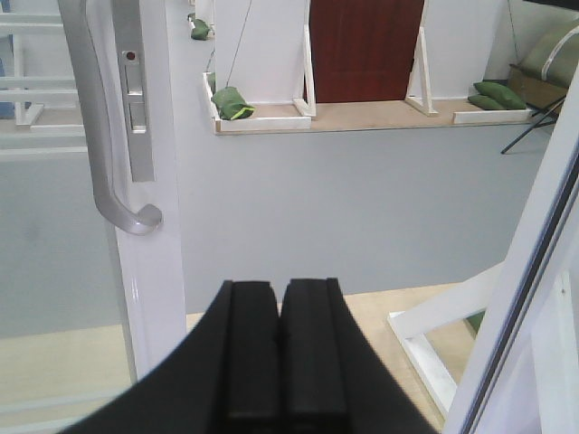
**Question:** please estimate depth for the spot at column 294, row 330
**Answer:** About 91 millimetres.

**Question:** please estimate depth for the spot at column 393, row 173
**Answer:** About 2397 millimetres.

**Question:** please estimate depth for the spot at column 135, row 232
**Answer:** About 524 millimetres.

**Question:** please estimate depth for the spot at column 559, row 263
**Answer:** About 756 millimetres.

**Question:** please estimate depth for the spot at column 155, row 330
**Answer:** About 637 millimetres.

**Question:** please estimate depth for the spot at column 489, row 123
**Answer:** About 3125 millimetres.

